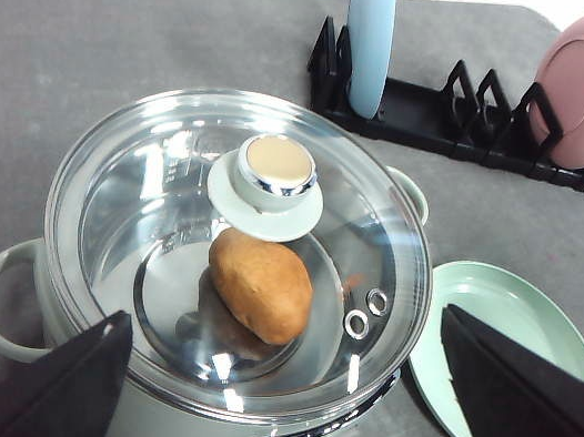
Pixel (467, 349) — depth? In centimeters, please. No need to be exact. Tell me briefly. It's roughly 11 cm from the lens.
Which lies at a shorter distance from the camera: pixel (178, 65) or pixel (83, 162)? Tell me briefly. It looks like pixel (83, 162) is nearer.
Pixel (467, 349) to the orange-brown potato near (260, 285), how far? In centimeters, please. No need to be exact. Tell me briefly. They're about 24 cm apart.
